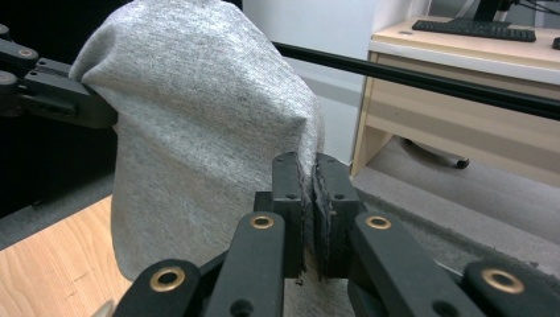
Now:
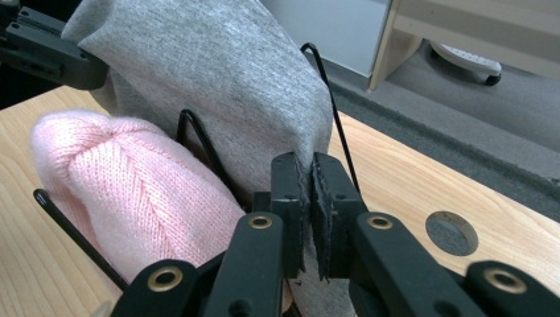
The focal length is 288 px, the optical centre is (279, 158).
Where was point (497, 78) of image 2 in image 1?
[466, 162]
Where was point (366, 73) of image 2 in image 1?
[347, 161]
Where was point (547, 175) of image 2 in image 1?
[525, 258]
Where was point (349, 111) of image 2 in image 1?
hidden
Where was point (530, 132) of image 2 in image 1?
[503, 214]
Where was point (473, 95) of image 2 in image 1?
[447, 179]
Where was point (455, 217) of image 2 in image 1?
out of view
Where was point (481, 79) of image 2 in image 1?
[452, 163]
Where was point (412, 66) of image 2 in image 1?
[390, 152]
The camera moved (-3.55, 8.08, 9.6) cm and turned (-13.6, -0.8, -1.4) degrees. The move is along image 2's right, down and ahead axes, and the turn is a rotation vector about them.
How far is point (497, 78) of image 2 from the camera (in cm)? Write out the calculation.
In image 1: (466, 162)
Lens distortion: small
Without the rotation = (466, 162) rotated by (13.6, 0.8, 1.4) degrees = (477, 97)
Disparity in x = 477 - 497 = -20 px
Pixels from centre = 477 - 279 = 198 px
Depth = (focal length * move right - pixels from centre * move ahead) / disparity = (288 * (-3.55) - 198 * 9.6) / (-20) = (-1022.4 - 1900.8) / (-20) = -2923.2 / (-20) = 146.2 cm
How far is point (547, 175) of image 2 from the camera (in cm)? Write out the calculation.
In image 1: (525, 258)
Lens distortion: small
Without the rotation = (525, 258) rotated by (13.6, 0.8, 1.4) degrees = (517, 192)
Disparity in x = 517 - 547 = -30 px
Pixels from centre = 517 - 279 = 238 px
Depth = (focal length * move right - pixels from centre * move ahead) / disparity = (288 * (-3.55) - 238 * 9.6) / (-30) = (-1022.4 - 2284.8) / (-30) = -3307.2 / (-30) = 110.2 cm
